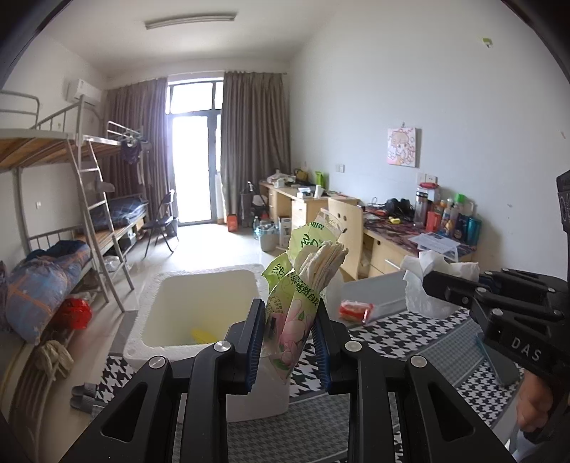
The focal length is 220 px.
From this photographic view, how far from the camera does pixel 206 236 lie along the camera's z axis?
10.394 ft

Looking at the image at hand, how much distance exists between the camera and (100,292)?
158.1 cm

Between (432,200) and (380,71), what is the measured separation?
48.50 inches

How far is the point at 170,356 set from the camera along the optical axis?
0.163m

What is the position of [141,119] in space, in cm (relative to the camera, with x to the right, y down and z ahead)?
(-238.9, -212.6, 255.5)

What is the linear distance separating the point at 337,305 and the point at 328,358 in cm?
31.9

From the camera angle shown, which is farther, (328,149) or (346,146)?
(328,149)

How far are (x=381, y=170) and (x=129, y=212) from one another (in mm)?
3075

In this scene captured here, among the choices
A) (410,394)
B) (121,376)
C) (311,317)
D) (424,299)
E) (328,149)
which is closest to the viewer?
(410,394)

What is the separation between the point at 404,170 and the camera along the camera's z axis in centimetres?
141.0

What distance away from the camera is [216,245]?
9.385 ft

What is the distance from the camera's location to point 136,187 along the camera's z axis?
2.902 m

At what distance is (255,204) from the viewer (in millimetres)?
3171

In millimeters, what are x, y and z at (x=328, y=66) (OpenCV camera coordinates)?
(513, -2234, 1966)

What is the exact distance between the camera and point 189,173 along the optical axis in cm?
336.7

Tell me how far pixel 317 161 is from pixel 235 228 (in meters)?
1.600

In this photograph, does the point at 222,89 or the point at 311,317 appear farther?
the point at 222,89
